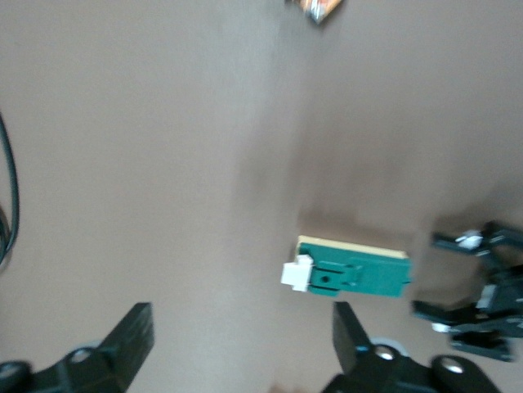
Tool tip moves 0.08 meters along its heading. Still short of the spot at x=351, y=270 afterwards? Yes
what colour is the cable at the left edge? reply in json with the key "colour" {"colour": "black"}
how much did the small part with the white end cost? can't tell from the photo
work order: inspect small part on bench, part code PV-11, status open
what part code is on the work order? PV-11
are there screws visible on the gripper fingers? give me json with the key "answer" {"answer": "yes"}
